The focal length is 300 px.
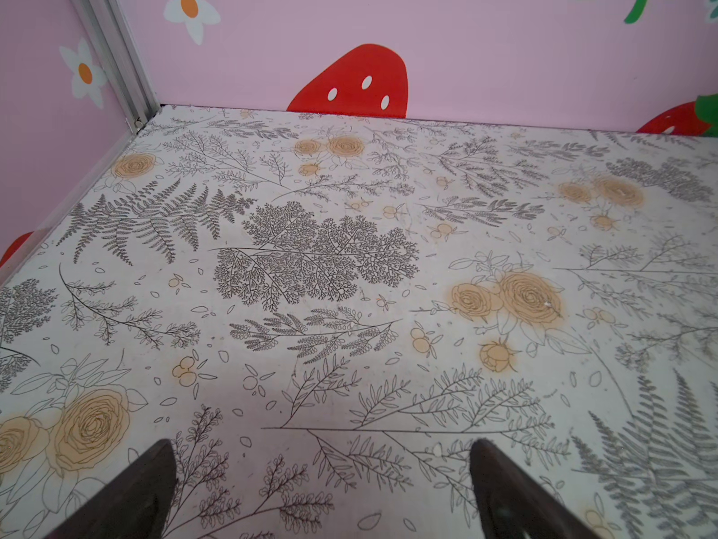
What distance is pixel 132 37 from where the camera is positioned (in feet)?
1.127

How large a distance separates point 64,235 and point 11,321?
7.9 cm

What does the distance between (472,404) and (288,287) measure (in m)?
0.134

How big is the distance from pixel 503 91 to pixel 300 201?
11.52 inches

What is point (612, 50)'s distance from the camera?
14.31 inches

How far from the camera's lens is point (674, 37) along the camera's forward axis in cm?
35.7

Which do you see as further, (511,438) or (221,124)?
(221,124)

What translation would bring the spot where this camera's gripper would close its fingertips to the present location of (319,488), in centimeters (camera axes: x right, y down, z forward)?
(-1.0, 4.6, 5.0)

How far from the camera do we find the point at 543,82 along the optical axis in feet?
1.262

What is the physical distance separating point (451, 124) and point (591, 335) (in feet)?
0.847

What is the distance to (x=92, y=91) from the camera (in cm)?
31.8

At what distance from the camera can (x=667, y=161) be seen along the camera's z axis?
340 mm

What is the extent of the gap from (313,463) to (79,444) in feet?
0.409

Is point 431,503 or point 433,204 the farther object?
point 433,204

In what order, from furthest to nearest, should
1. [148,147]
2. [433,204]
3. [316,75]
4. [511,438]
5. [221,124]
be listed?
[316,75] > [221,124] > [148,147] > [433,204] > [511,438]

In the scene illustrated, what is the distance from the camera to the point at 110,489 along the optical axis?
0.064m

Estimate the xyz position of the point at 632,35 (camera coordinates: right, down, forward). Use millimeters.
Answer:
(281, -227, 356)

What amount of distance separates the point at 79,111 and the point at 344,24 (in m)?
0.308

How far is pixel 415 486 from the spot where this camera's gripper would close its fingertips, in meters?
0.080

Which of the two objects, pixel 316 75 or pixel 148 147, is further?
pixel 316 75

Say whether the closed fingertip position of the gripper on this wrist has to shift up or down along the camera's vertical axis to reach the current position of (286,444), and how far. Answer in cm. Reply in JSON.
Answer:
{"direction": "down", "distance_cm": 3.3}

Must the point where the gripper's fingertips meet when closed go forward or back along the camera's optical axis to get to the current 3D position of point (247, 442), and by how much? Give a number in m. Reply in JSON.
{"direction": "forward", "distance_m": 0.058}

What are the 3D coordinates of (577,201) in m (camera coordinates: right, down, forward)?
(0.192, -0.056, 0.293)

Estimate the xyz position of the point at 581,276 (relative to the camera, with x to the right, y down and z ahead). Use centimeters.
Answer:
(16.1, 0.5, 23.9)

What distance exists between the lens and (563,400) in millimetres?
181

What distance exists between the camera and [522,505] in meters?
0.073

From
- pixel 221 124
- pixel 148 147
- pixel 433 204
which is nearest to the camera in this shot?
pixel 433 204
